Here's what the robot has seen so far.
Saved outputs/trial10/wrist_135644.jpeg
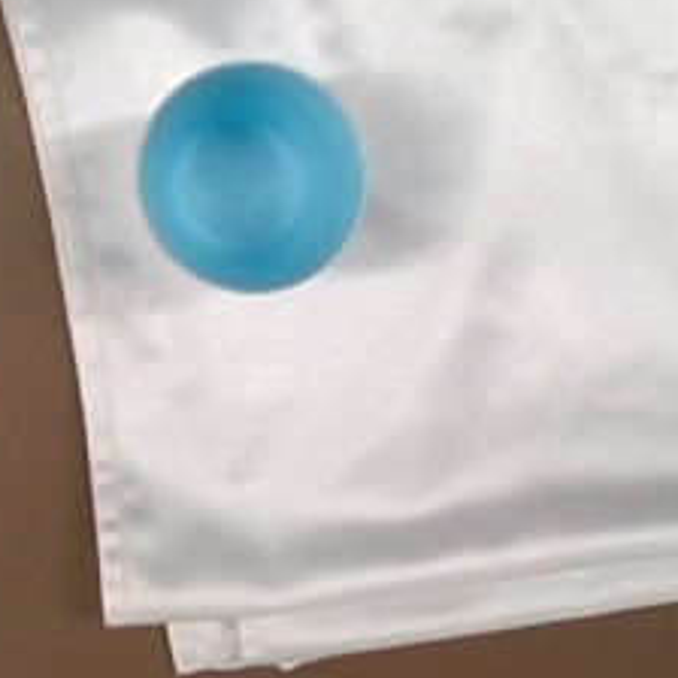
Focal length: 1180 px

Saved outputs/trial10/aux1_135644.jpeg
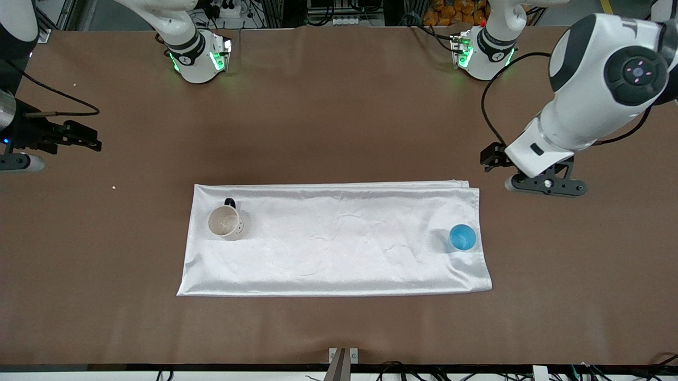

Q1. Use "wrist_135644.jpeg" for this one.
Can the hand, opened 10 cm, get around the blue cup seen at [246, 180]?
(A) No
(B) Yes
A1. B

